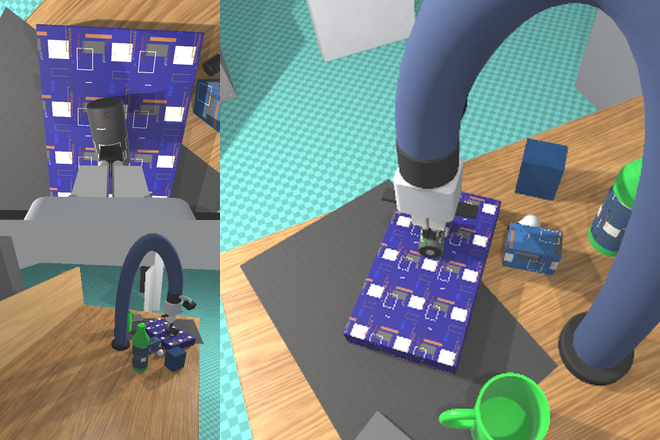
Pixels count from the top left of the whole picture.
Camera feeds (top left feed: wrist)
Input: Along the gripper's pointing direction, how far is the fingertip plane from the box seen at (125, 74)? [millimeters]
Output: 33 millimeters
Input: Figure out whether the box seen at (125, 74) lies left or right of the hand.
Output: Right
